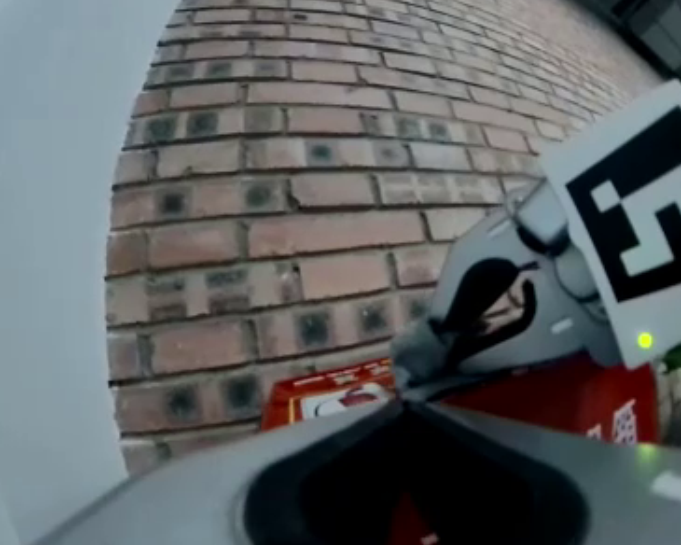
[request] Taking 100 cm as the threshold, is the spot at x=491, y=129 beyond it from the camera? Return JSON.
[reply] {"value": false}
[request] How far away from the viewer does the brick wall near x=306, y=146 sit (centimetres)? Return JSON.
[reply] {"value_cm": 38.2}
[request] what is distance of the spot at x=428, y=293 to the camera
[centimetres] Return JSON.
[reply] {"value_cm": 36.2}
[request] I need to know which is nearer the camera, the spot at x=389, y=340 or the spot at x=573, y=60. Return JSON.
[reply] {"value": "spot at x=389, y=340"}
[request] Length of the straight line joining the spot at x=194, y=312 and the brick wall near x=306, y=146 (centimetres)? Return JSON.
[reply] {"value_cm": 26.0}
